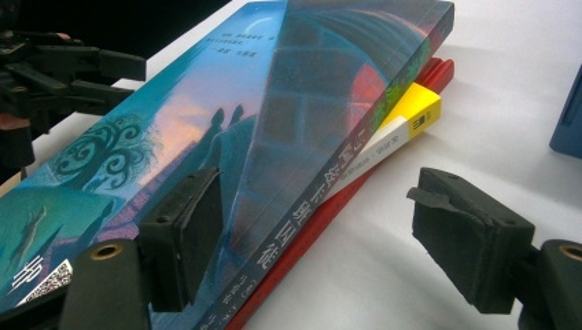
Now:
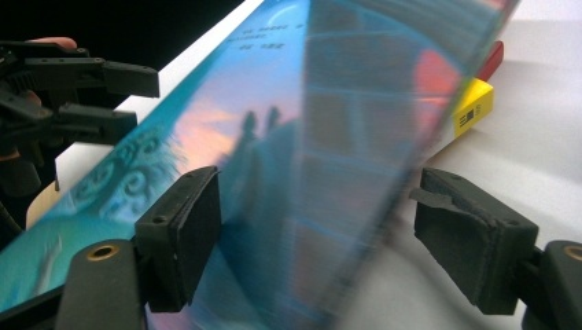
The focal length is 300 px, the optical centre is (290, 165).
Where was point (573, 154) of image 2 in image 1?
[501, 156]
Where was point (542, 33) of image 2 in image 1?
[485, 56]
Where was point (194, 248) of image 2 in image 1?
on the gripper
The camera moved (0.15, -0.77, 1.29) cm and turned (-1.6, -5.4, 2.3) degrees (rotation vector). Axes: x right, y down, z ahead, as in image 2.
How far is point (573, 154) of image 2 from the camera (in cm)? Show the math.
Same point in image 1: (501, 156)
Lens distortion: small
With the camera's turn undone = (501, 156) rotated by (1.6, 5.4, -2.3) degrees = (546, 137)
Shift in x = 546 − 573 = -27 px
Pixels from centre = 546 − 290 = 256 px
Depth = (focal length × move right − pixels from centre × move ahead) ÷ shift = (300 × 0.15 − 256 × 1.29) ÷ (-27) = (45 − 330.24) ÷ (-27) = -285.24 ÷ (-27) = 10.6 cm
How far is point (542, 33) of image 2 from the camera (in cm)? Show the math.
Same point in image 1: (485, 56)
Lens distortion: small
With the camera's turn undone = (485, 56) rotated by (1.6, 5.4, -2.3) degrees = (525, 29)
Shift in x = 525 − 542 = -17 px
Pixels from centre = 525 − 290 = 235 px
Depth = (focal length × move right − pixels from centre × move ahead) ÷ shift = (300 × 0.15 − 235 × 1.29) ÷ (-17) = (45 − 303.15) ÷ (-17) = -258.15 ÷ (-17) = 15.2 cm
